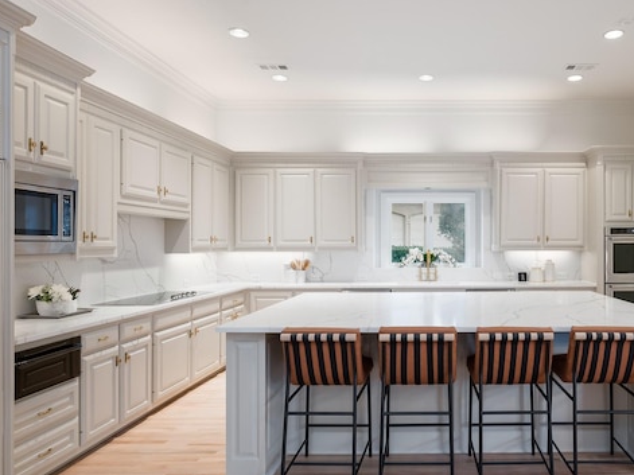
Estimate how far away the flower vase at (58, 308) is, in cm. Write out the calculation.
Opposite edges: (35, 309), (77, 308)
Actual size ≈ 26.9 cm
Size in the image = √((77 - 35)² + (309 - 308)²) = 42 px
Focal length ≈ 480 px
Distance = focal length · actual size / size in the image = 480 · 26.9 / 42 = 307.4 cm
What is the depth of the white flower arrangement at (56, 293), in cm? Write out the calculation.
Opposite edges: (26, 292), (79, 292)
Actual size ≈ 33.8 cm
Size in the image = 79 - 26 = 53 px
Distance = focal length · actual size / size in the image = 480 · 33.8 / 53 = 306.1 cm
